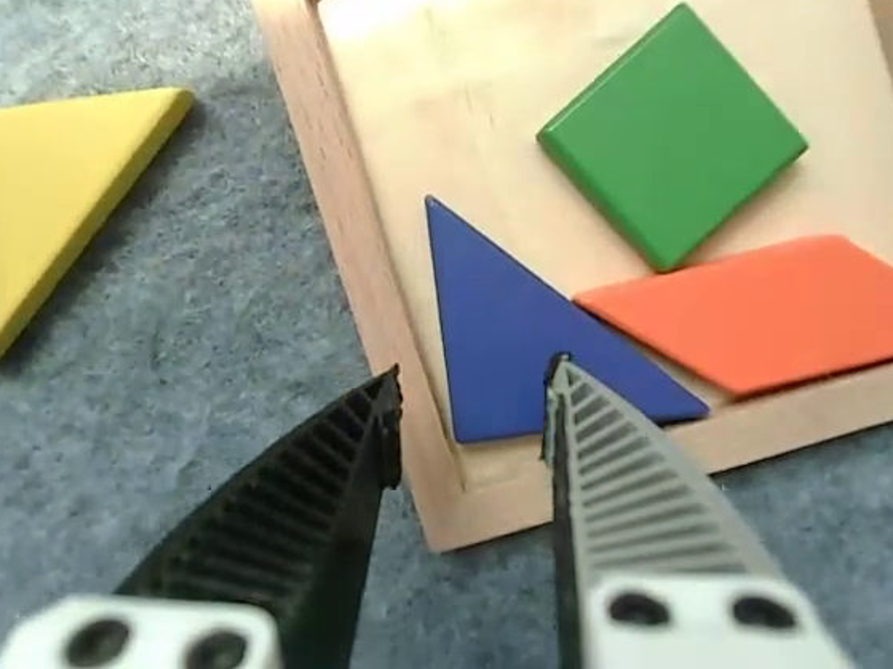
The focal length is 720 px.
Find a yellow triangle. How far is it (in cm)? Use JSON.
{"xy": [27, 178], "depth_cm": 13.4}
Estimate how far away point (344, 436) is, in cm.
11.0
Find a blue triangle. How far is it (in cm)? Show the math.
Pixel: (507, 321)
Edges: (467, 441), (569, 302)
Size in the image = sqrt((569 - 467)^2 + (441 - 302)^2) = 172 px
Real size: about 3.2 cm
Depth = focal length * real size / size in the image = 720 * 3.2 / 172 = 13.4 cm
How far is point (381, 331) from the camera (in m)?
0.136
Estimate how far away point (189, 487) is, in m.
0.146
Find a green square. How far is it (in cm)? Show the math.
Pixel: (673, 138)
Edges: (598, 207), (746, 73)
Size in the image = sqrt((746 - 598)^2 + (207 - 73)^2) = 200 px
Real size: about 3.5 cm
Depth = focal length * real size / size in the image = 720 * 3.5 / 200 = 12.6 cm
